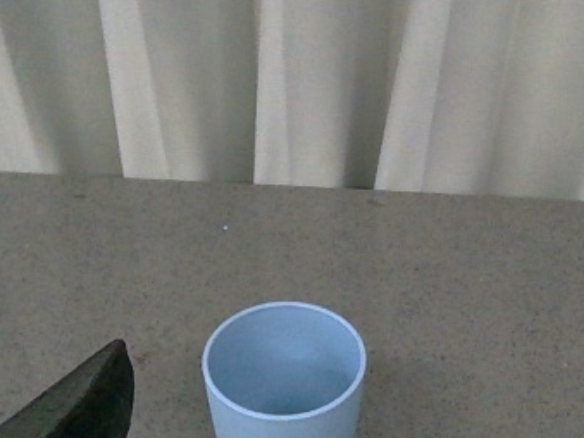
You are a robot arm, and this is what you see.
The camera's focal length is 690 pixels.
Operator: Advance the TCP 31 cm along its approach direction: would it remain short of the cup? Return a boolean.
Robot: false
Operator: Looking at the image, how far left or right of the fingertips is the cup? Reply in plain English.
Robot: I need to move sideways to line up with the cup, and the move is 4.5 cm to the left.
